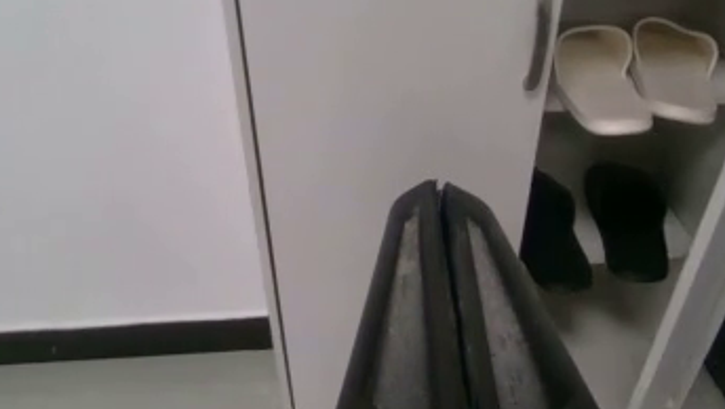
Operator: What is the depth value of the black slippers at (626, 224) (cm)? Round it.
Robot: 79
Operator: What depth does the camera see the beige slippers at (637, 70) at (cm)? Round it.
Robot: 65
Operator: the depth at point (658, 133) (cm)? Round it.
Robot: 84
Operator: Estimate the camera's range to point (100, 296). Report lengths in cm. Round it.
Robot: 100
